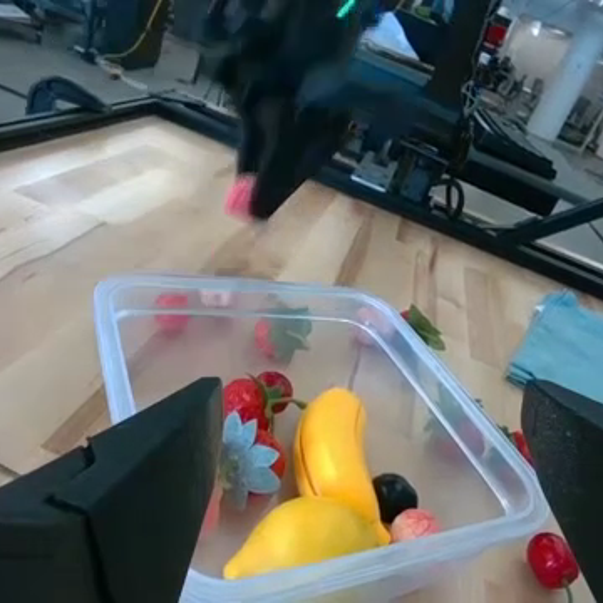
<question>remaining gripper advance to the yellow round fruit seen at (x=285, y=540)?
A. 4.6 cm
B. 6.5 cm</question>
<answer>B</answer>
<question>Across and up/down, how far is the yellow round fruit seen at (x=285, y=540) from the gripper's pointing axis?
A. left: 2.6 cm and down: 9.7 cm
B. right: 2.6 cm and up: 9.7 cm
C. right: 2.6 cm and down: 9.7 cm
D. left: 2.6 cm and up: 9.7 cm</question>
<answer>A</answer>
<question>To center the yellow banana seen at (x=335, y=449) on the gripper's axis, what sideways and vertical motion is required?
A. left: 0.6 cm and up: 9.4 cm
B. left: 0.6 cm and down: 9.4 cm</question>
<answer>B</answer>
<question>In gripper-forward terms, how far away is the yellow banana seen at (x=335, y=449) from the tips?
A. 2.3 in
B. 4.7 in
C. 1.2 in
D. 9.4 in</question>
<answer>B</answer>
